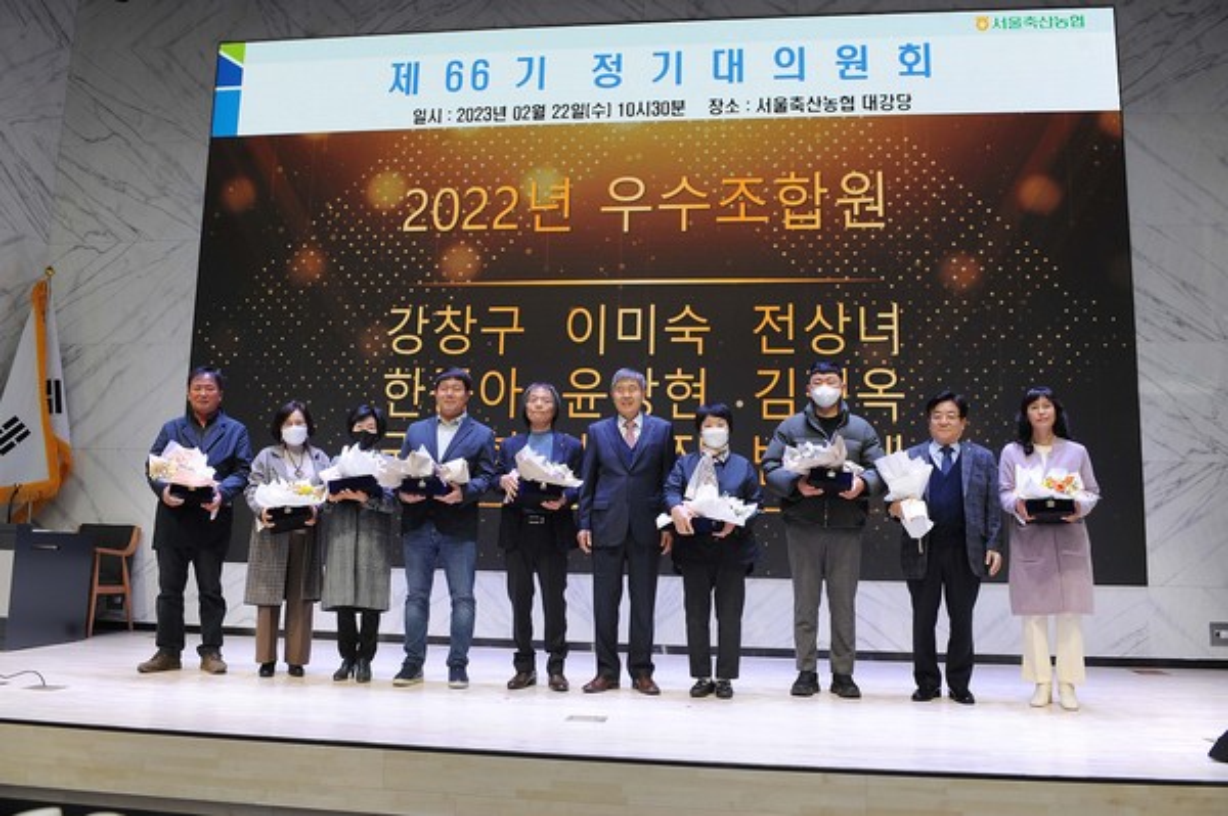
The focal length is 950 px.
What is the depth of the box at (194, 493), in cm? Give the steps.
Endpoints: (169, 493), (215, 495)
True span: about 25.1 cm
Apparent span = sqrt((215 - 169)^2 + (495 - 493)^2) = 46 px
Distance = focal length * true span / apparent span = 950 * 25.1 / 46 = 518.4 cm
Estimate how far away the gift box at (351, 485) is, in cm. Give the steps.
Endpoints: (326, 485), (383, 488)
True span: about 30.5 cm
Apparent span = sqrt((383 - 326)^2 + (488 - 485)^2) = 57 px
Distance = focal length * true span / apparent span = 950 * 30.5 / 57 = 508.3 cm
